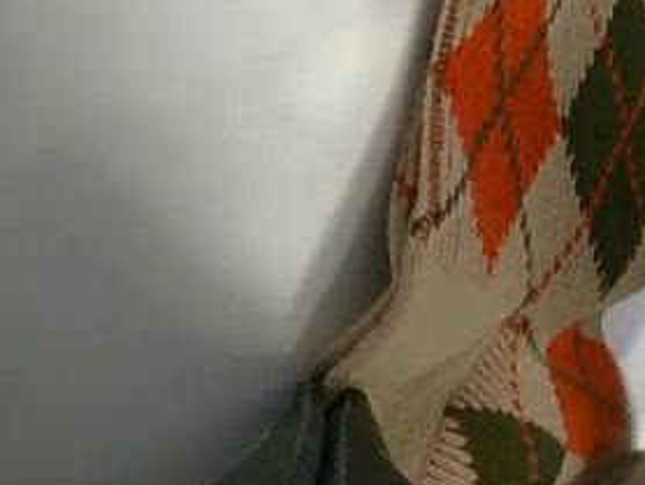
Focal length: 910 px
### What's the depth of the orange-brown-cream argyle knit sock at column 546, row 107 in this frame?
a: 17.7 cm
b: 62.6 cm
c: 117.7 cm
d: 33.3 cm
a: 17.7 cm

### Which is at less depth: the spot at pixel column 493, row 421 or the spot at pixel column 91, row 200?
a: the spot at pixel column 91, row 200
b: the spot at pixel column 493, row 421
a: the spot at pixel column 91, row 200

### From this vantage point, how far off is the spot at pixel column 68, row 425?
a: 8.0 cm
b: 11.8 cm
b: 11.8 cm

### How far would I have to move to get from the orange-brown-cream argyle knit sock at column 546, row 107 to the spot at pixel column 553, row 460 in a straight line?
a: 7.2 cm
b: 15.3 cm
a: 7.2 cm

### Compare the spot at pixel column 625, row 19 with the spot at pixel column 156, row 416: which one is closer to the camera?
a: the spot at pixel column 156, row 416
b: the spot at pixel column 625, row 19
a: the spot at pixel column 156, row 416

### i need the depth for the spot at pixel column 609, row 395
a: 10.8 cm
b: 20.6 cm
b: 20.6 cm

